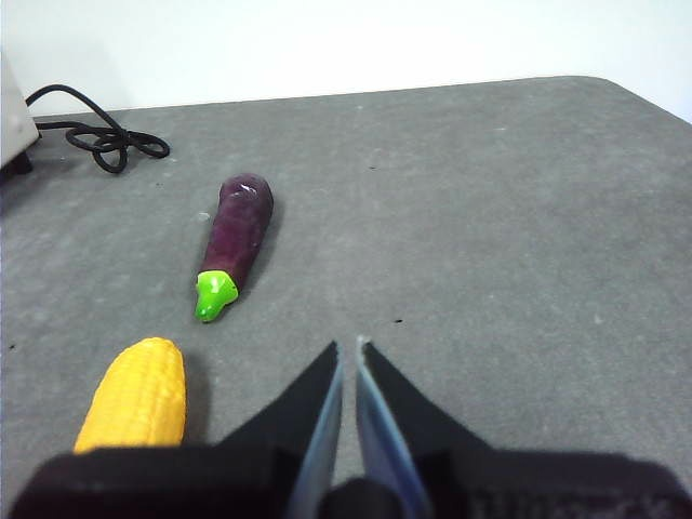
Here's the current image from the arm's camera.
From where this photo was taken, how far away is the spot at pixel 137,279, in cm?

~36.4 centimetres.

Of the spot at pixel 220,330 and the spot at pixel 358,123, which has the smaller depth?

The spot at pixel 220,330.

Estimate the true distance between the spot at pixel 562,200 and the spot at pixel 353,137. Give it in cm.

~26.0 centimetres.

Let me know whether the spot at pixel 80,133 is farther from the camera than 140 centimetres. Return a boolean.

False

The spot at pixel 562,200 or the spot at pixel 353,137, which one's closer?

The spot at pixel 562,200.

